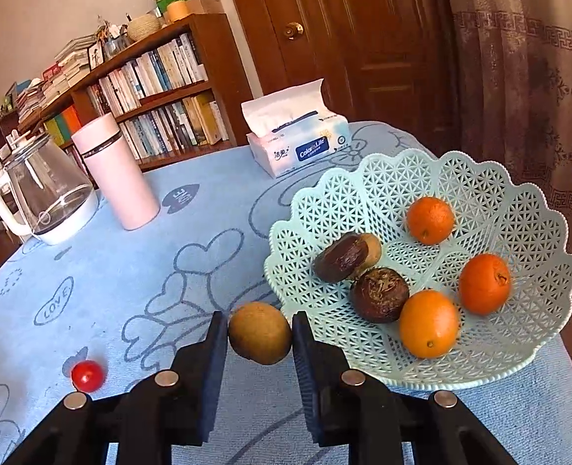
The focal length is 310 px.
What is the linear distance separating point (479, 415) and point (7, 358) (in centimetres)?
46.7

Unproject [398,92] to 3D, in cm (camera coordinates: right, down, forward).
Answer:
(43.4, -52.8, 101.8)

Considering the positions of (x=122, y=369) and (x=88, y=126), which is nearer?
(x=122, y=369)

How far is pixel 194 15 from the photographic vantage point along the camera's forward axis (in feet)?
2.646

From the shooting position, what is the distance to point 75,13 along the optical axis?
39.65 inches

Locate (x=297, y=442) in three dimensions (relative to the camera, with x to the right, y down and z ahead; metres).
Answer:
(0.009, 0.118, 0.143)

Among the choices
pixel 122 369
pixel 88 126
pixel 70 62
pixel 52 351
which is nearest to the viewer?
pixel 122 369

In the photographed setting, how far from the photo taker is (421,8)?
78.6 centimetres

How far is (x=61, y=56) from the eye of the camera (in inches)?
39.25

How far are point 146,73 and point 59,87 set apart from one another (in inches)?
23.00

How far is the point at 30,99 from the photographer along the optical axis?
1.219 m

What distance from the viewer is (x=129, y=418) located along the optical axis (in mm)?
56

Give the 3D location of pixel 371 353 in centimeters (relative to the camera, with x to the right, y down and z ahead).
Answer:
(5.2, 7.0, 16.5)

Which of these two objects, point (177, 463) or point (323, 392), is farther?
point (177, 463)

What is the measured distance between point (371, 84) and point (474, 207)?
3.212 feet

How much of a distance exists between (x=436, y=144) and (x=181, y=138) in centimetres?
107.1

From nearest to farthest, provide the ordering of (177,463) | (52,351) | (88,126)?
(177,463) < (52,351) < (88,126)

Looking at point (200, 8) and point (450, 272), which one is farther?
point (200, 8)

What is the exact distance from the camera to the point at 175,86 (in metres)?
1.082

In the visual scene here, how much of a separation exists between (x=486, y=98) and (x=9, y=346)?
1.063 m

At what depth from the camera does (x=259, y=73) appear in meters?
1.128

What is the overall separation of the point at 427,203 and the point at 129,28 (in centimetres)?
124.6

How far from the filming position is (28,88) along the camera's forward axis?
1.178 metres
